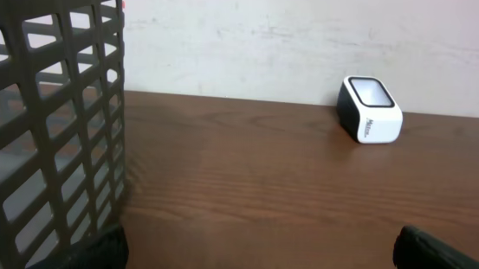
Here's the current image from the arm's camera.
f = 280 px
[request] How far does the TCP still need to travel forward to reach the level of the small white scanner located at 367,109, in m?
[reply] roughly 0.384 m
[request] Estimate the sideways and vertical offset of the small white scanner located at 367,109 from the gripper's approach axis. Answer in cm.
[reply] right 18.4 cm, down 8.9 cm
